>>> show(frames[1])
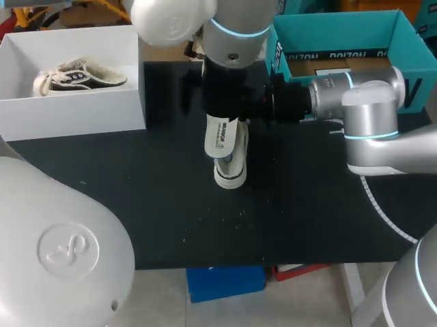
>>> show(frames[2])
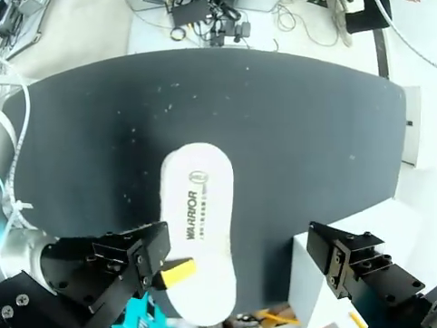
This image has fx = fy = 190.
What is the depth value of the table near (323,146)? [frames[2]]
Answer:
13.7 inches
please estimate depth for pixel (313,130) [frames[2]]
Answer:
13.3 inches
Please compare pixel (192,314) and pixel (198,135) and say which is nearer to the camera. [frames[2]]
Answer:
pixel (192,314)
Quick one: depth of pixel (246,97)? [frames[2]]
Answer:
12.3 inches
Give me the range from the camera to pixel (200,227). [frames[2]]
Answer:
7.1 inches
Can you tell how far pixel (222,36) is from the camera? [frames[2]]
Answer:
32.4 inches
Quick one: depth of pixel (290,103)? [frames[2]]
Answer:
12.6 inches
